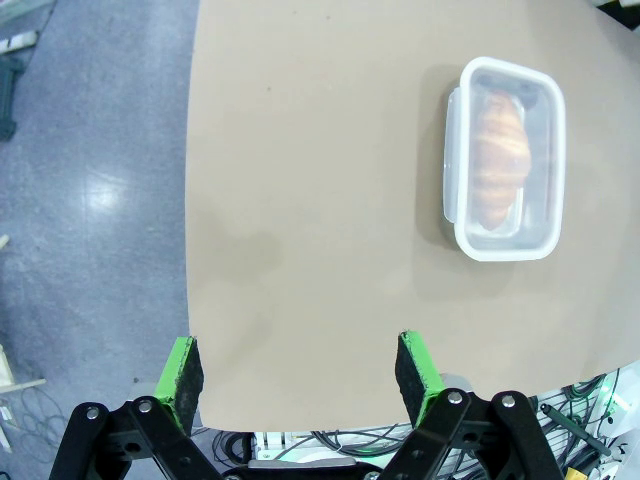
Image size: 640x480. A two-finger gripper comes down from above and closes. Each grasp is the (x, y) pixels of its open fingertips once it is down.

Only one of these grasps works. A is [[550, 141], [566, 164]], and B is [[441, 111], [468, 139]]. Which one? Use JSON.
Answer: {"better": "B", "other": "slips"}

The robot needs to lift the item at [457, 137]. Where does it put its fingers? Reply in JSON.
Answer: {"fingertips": [[425, 174], [474, 173]]}

